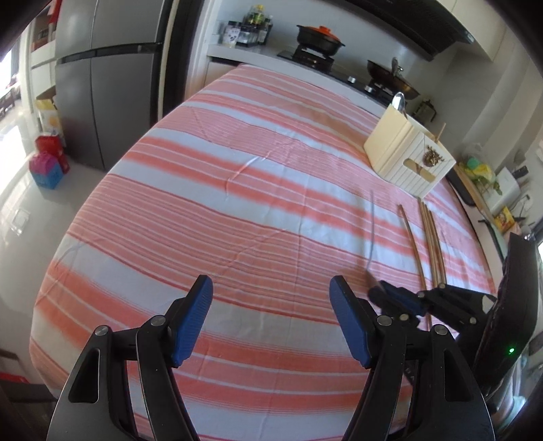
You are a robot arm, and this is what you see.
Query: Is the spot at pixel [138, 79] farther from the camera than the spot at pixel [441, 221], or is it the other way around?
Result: the spot at pixel [138, 79]
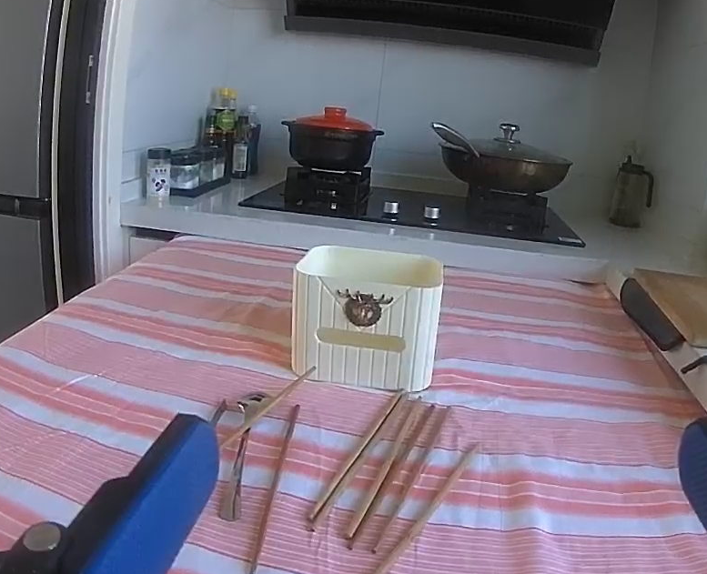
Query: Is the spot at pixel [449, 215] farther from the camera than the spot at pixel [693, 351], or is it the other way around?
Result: the spot at pixel [449, 215]
